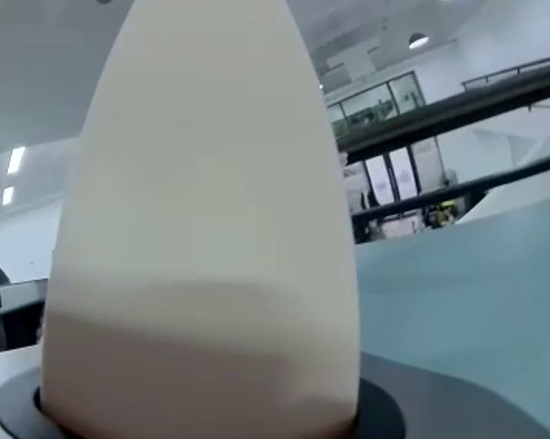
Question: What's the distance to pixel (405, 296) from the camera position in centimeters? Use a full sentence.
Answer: The image puts pixel (405, 296) at a depth of 38 cm.

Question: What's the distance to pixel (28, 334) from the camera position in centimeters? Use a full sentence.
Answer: The image puts pixel (28, 334) at a depth of 15 cm.

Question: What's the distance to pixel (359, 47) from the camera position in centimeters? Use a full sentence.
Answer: The image puts pixel (359, 47) at a depth of 427 cm.

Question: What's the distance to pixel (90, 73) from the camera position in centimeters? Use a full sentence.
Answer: The image puts pixel (90, 73) at a depth of 172 cm.

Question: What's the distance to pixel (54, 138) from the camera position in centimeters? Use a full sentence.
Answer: The image puts pixel (54, 138) at a depth of 148 cm.

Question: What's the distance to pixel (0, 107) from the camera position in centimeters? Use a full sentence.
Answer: The image puts pixel (0, 107) at a depth of 94 cm.

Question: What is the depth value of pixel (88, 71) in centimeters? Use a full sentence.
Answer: The z-distance from the camera to pixel (88, 71) is 170 cm.

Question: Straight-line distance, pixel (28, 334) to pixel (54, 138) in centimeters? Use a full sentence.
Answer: In the real scene, pixel (28, 334) and pixel (54, 138) are separated by 240 cm, point to point.

